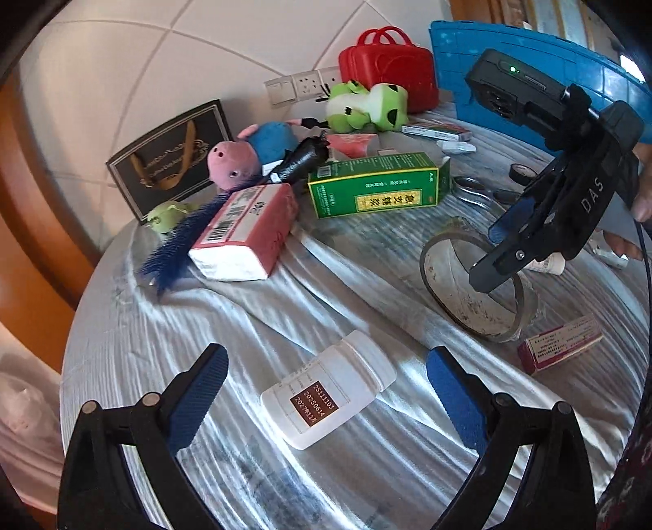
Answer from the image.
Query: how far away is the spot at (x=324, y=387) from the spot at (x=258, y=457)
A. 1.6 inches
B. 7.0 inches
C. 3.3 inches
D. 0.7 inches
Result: C
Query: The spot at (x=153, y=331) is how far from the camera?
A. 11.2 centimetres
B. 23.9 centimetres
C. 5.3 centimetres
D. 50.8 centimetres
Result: B
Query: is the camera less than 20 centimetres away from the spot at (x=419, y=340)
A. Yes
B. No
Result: A
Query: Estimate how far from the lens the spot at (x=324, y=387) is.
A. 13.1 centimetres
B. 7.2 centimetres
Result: A
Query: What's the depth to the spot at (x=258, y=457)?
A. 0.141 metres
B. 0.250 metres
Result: A
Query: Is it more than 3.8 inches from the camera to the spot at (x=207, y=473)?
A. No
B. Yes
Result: B
